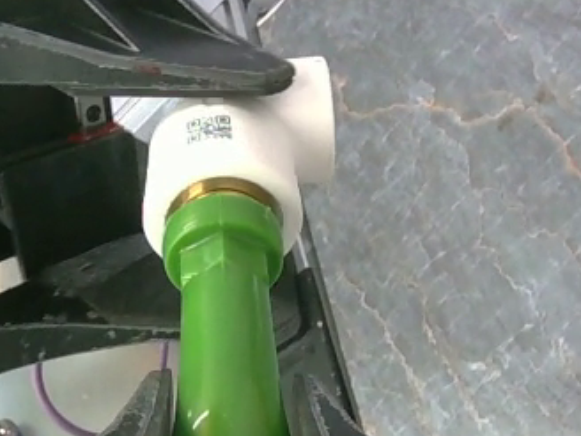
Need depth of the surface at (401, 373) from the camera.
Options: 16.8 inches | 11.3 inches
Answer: 16.8 inches
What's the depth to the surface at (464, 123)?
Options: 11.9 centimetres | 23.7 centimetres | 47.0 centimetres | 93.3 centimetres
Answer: 47.0 centimetres
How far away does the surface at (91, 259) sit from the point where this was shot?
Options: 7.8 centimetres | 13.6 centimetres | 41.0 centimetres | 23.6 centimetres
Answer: 23.6 centimetres
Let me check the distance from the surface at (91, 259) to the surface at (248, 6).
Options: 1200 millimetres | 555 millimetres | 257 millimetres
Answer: 555 millimetres
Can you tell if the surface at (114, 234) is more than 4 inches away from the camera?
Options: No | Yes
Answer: Yes
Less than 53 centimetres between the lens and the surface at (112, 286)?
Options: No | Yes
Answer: Yes
